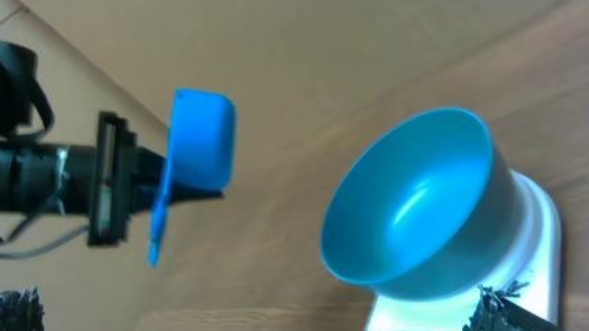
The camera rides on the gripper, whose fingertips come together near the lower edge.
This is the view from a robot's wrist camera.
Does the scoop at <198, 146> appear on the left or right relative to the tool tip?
Left
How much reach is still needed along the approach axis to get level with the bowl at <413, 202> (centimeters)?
Around 29.1 centimeters
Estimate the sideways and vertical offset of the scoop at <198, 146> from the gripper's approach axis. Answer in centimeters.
Left by 4.8 centimeters, down by 6.3 centimeters
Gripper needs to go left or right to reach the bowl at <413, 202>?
Right
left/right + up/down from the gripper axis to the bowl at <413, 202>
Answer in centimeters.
Right by 14.4 centimeters, down by 14.5 centimeters
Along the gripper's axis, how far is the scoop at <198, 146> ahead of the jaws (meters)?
Around 0.234 meters
